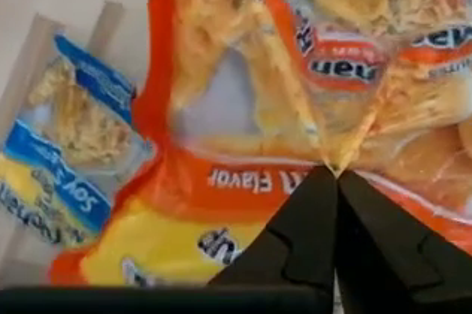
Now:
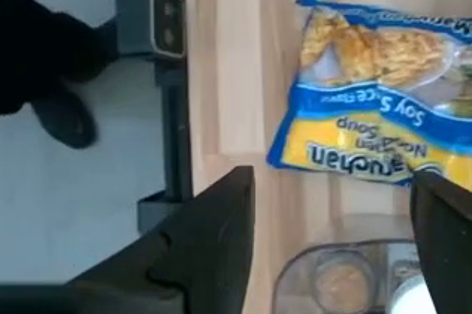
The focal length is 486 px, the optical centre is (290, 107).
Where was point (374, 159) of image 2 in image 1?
[44, 222]
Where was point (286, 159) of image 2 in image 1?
out of view
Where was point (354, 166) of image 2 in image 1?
[30, 220]
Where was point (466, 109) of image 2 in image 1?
hidden
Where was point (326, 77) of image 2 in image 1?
[41, 123]
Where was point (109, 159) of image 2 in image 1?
out of view
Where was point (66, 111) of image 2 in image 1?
out of view
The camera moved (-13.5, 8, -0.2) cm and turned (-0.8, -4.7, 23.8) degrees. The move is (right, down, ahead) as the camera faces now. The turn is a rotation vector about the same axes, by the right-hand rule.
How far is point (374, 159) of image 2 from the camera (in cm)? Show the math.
Same point in image 1: (44, 222)
Lens distortion: small
With the camera's turn undone = (44, 222) rotated by (0.8, 4.7, -23.8) degrees = (155, 290)
Parallax in x = 155 - 374 = -219 px
Pixels from centre = 155 - 290 = -135 px
Depth = (focal length * move right - pixels from centre * move ahead) / parallax = (486 * (-13.5) - (-135) * (-0.2)) / (-219) = (-6561 - 27) / (-219) = -6588 / (-219) = 30.1 cm
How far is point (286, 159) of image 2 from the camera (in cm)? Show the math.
Same point in image 1: out of view, so can't triangulate
Estimated depth ~ 32.6 cm
